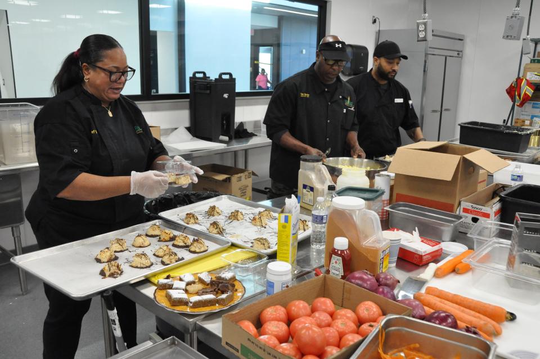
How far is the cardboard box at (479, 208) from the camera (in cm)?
200.6
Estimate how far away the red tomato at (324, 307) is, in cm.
123.8
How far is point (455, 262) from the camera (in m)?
1.615
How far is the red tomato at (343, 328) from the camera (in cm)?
113.4
